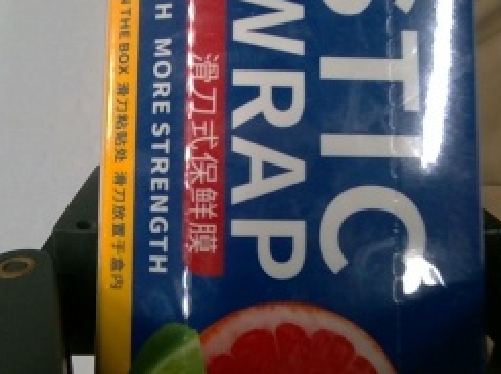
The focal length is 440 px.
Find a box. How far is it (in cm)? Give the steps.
Location: (293, 268)
Edge pixels: (103, 179), (477, 179)
Span in pixels = 477 - 103 = 374 px
Physical span: about 5.7 cm
Depth = focal length * physical span / span in pixels = 440 * 5.7 / 374 = 6.7 cm
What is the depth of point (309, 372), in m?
0.06
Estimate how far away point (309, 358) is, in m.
0.06
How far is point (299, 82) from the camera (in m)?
0.07
